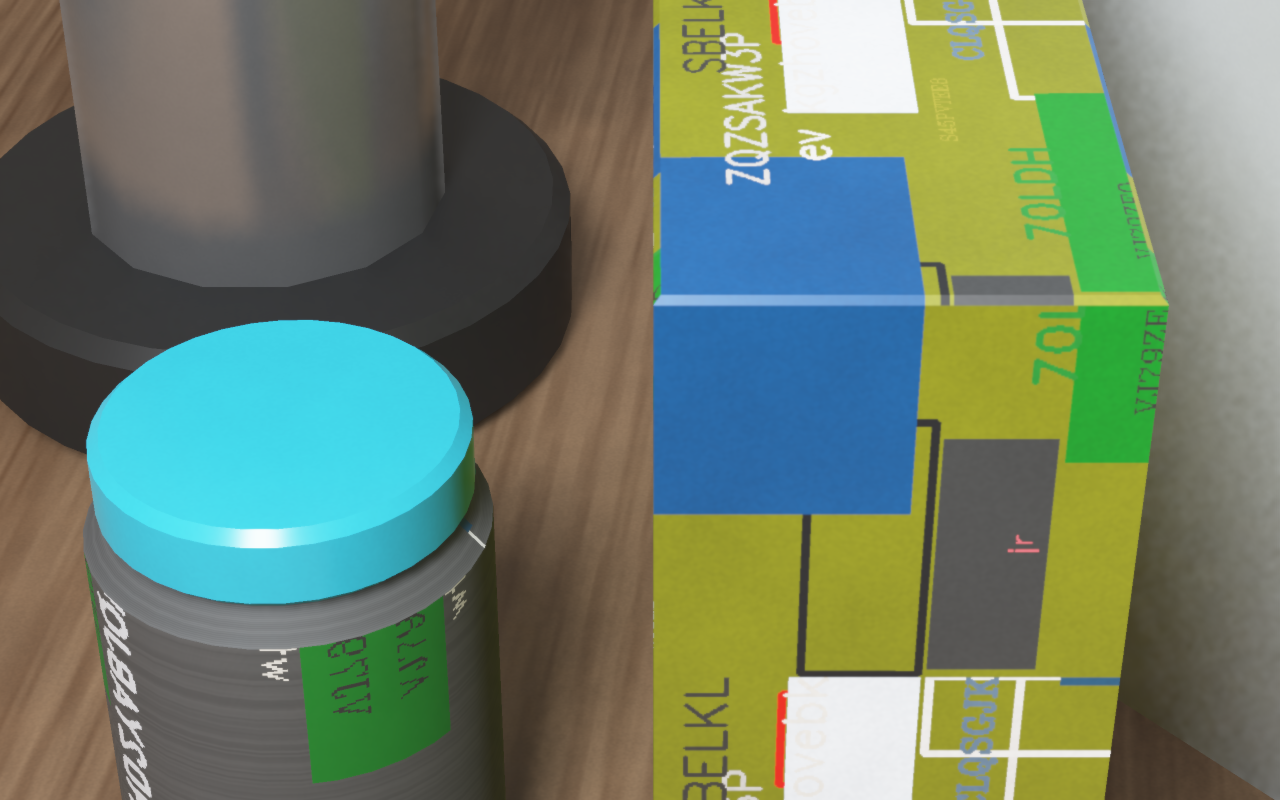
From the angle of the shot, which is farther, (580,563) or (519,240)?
(519,240)

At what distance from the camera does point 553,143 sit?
729 mm

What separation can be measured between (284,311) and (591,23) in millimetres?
218

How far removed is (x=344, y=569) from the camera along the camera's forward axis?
42.0 centimetres

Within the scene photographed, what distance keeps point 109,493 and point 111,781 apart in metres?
0.119

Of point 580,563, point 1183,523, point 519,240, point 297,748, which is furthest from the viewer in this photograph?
point 519,240

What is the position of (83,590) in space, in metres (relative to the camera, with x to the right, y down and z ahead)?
(-0.118, 0.040, 0.574)

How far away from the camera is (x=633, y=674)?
55.1 centimetres

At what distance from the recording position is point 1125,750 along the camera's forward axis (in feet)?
1.745

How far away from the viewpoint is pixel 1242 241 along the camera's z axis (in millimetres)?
470

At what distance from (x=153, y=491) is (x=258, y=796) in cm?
5.5

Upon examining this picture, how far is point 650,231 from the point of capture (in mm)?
692

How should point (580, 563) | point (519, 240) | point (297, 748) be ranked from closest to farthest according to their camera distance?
1. point (297, 748)
2. point (580, 563)
3. point (519, 240)

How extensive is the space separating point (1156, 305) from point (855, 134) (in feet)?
0.152

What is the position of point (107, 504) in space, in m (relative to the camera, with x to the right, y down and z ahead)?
(-0.084, 0.016, 0.426)

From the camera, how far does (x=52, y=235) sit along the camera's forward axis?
0.624 m

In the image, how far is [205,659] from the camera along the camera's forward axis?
1.396 feet

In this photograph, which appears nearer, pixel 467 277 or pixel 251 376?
pixel 251 376

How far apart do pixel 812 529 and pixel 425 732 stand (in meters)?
0.154

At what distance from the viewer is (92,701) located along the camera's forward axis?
545mm

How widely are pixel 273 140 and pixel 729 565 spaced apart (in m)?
0.299

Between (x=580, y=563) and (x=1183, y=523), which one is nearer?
(x=1183, y=523)

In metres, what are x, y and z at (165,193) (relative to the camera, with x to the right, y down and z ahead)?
(-0.104, -0.045, 0.596)
